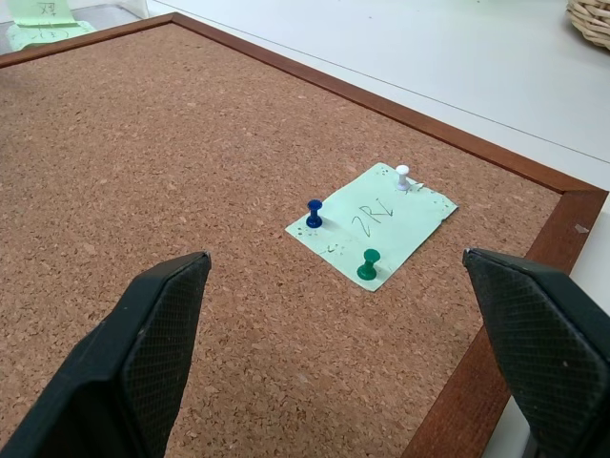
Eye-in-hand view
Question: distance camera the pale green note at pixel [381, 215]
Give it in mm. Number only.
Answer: 183

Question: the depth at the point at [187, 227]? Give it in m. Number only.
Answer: 0.172

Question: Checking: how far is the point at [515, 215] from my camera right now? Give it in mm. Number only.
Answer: 187

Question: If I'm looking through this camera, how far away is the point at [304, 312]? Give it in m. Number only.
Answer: 0.144

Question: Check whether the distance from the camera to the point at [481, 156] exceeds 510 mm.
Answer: No

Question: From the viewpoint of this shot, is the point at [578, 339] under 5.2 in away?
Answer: Yes

